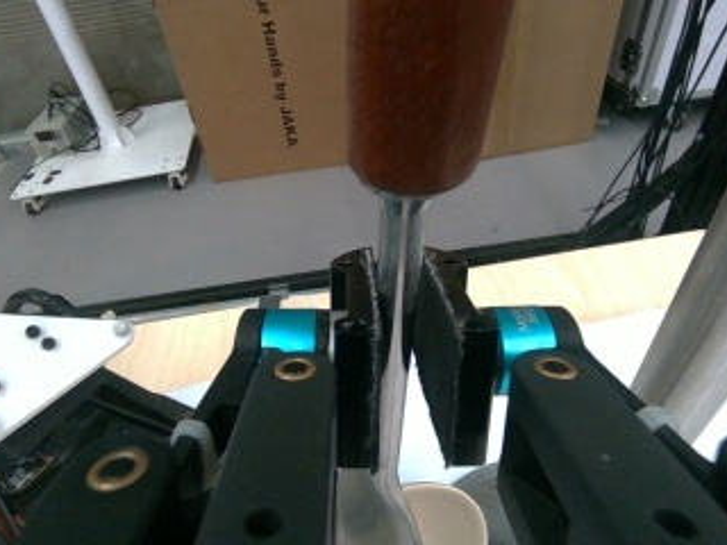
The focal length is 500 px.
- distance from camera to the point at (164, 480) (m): 0.05
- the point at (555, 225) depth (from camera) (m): 1.52
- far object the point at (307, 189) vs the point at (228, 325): point at (307, 189)
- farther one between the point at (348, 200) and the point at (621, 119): point at (621, 119)
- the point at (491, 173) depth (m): 1.75
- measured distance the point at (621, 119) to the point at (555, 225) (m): 0.74
